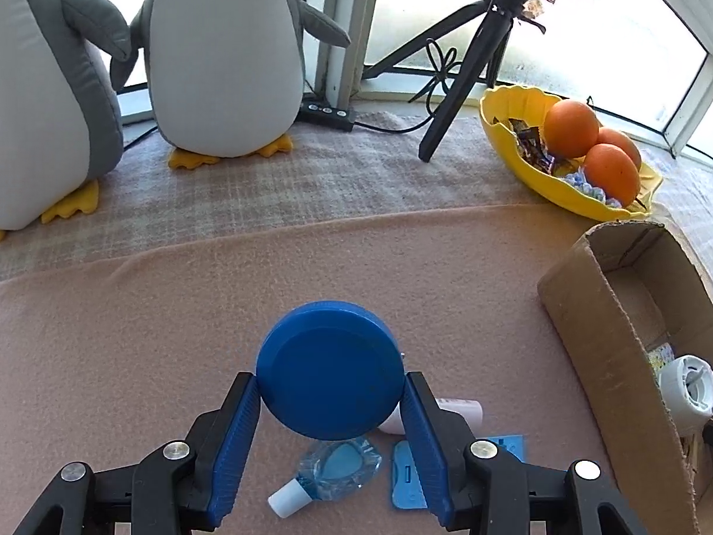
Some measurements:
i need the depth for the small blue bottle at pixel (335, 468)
15cm
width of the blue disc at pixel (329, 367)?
5cm
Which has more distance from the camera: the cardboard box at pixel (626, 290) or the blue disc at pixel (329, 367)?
The cardboard box
